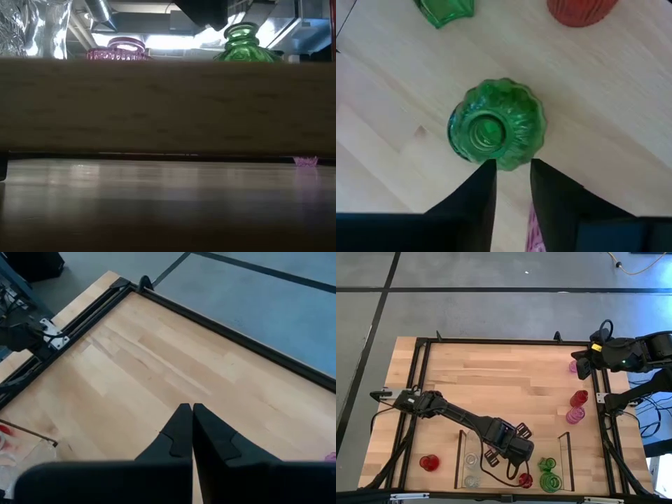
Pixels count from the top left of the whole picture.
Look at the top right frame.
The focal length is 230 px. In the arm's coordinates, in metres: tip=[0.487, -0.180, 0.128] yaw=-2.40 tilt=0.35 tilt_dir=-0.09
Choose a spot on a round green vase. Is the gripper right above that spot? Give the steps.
Round green vase: at (498, 134)
Where the gripper would land: (519, 156)
Gap right in the picture ~ -0.012 m
Gap up in the picture ~ 0.014 m
Picture right, in the arm's axes = (cos(yaw), sin(yaw)) = (cos(-2.40), sin(-2.40)) = (-0.737, -0.675)
Picture up, in the arm's axes = (-sin(yaw), cos(yaw)) = (0.675, -0.737)
Move = gap right * picture right + gap up * picture up = -0.012 * (-0.737, -0.675) + 0.014 * (0.675, -0.737) = (0.018, -0.002) m
Goal = tip + move = (0.487, -0.180) + (0.018, -0.002) = (0.505, -0.182) m
Length of the move = sqrt(0.018**2 + (-0.002)**2) = 0.018 m
Lined up (within 0.02 m)? 0.018 < 0.02, so yes
